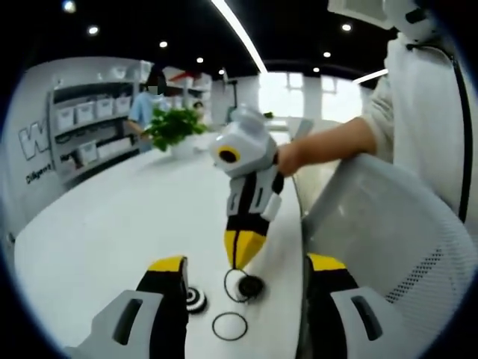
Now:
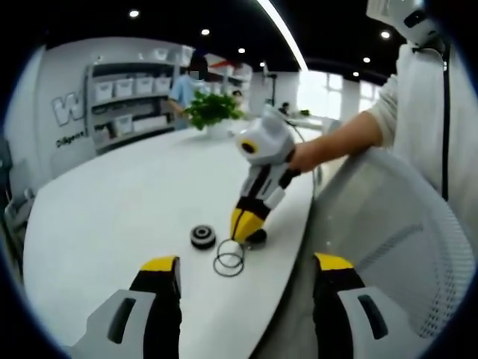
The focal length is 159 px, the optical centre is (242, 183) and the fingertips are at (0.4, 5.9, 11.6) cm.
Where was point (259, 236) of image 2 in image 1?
[256, 288]
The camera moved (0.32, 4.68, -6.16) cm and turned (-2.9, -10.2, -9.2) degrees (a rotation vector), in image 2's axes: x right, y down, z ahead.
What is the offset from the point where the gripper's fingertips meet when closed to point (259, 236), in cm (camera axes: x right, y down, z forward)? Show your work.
In image 1: (256, 288)
Lens distortion: too large to triangulate
Depth by eye ≈ 23.9 cm
Right of the camera ≈ 2.6 cm
Down from the camera ≈ 8.4 cm
From the fingertips = (right, down, depth) - fingertips = (2.6, 8.4, 23.9) - (0.4, 5.9, 11.6) = (2.2, 2.5, 12.3) cm
Between the fingers? no
